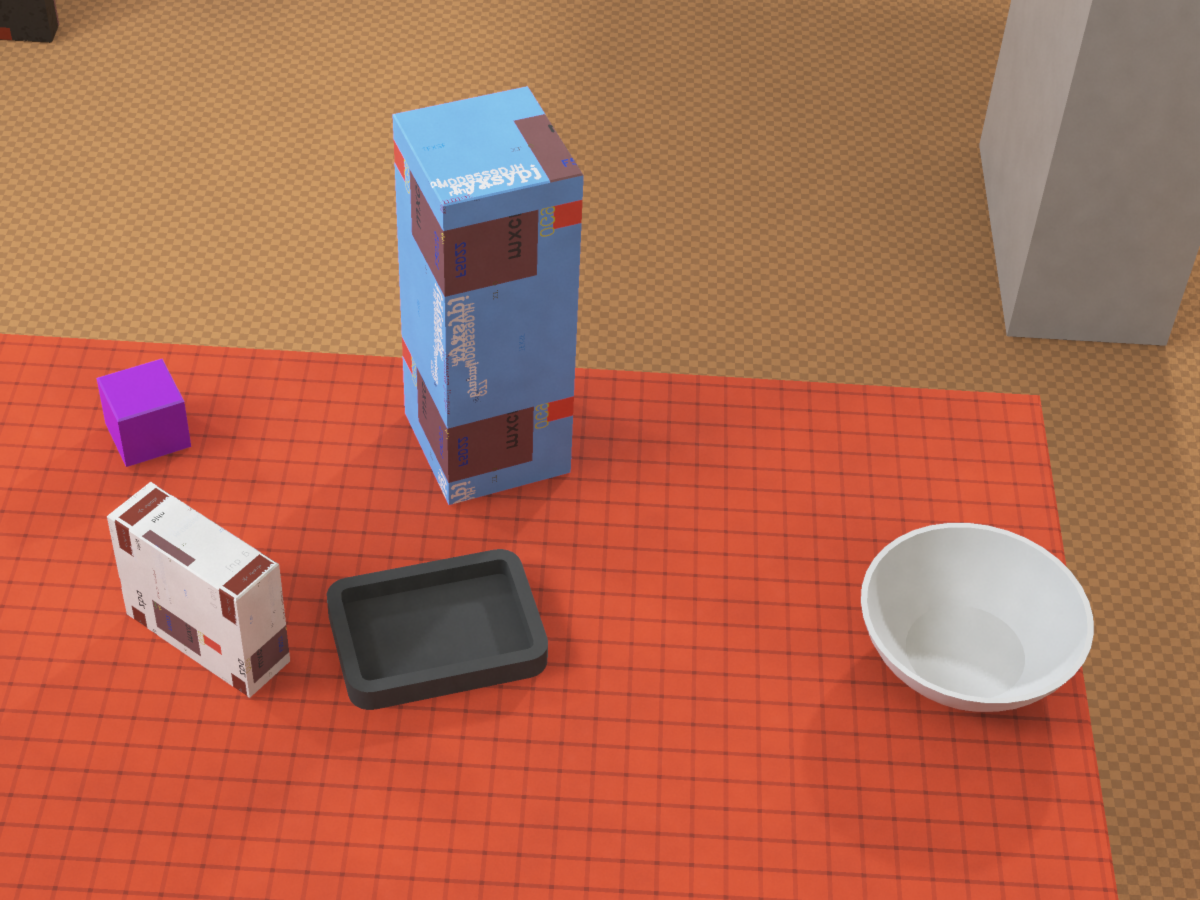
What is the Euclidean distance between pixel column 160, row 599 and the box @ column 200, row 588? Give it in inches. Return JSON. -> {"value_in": 1.8}
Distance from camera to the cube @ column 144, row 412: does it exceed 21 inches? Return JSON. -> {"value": true}
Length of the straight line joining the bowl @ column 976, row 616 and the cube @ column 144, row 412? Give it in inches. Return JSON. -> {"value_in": 17.6}
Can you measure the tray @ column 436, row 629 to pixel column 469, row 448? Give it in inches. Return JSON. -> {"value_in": 3.9}
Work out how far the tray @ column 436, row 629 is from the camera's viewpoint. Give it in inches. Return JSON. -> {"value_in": 39.6}
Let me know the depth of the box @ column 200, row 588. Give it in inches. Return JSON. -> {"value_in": 36.9}
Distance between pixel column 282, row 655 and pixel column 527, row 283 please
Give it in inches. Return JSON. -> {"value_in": 8.6}
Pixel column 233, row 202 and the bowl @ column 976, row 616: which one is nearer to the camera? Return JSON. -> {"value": "bowl @ column 976, row 616"}
